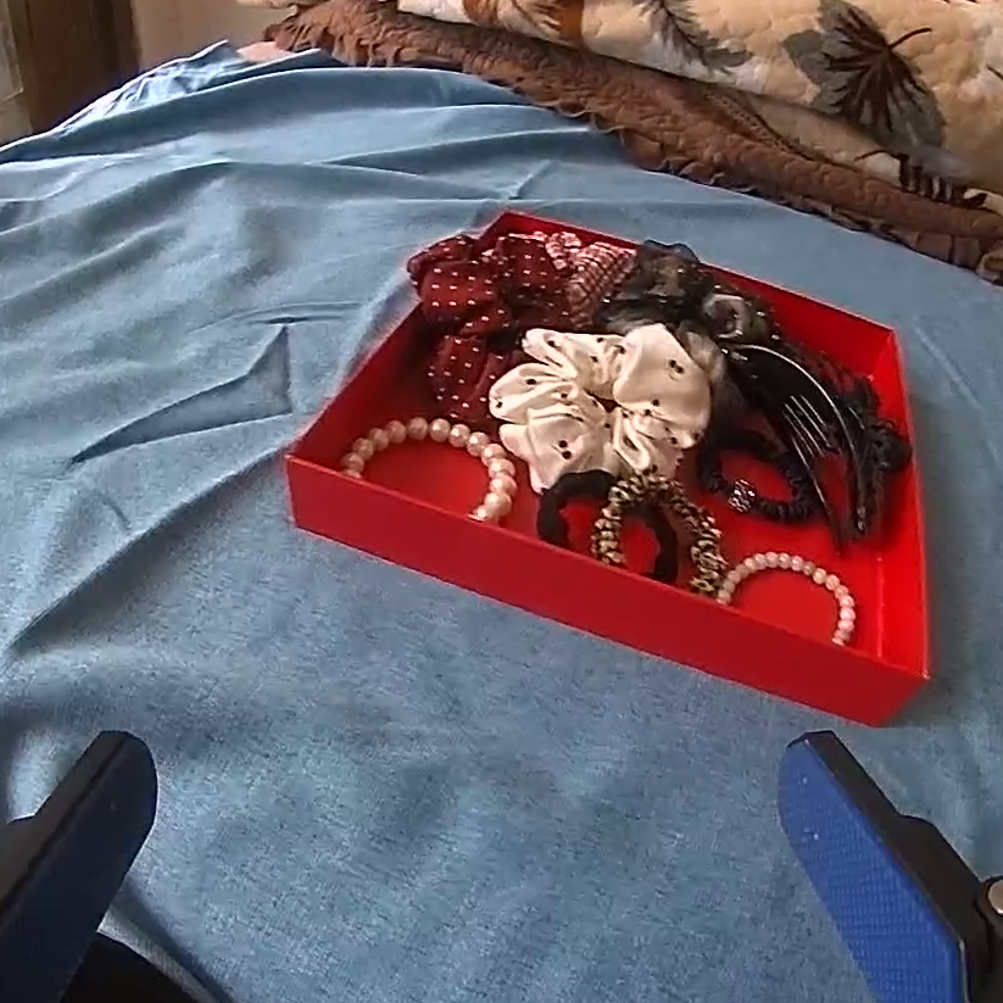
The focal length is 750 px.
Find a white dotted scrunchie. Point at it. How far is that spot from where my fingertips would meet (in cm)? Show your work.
Where the fingertips would meet: pixel (468, 717), depth ≈ 13.1 cm
White dotted scrunchie: pixel (620, 405), depth ≈ 29.8 cm
Forward = object depth - fingertip depth = 29.8 - 13.1 = 16.7 cm
Right of the fingertips ≈ 6.2 cm
Down from the fingertips ≈ -8.2 cm
Straight-line distance = √(forward² + right² + down²) = √(16.7² + 6.2² + (-8.2)²) = 19.6 cm
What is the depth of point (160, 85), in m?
0.607
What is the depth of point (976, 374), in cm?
40.3
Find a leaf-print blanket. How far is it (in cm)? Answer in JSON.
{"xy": [959, 37], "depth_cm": 40.0}
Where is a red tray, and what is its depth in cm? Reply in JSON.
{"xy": [769, 641], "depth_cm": 23.0}
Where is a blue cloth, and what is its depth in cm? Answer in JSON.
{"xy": [472, 856], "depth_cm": 20.3}
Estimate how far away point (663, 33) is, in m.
0.491
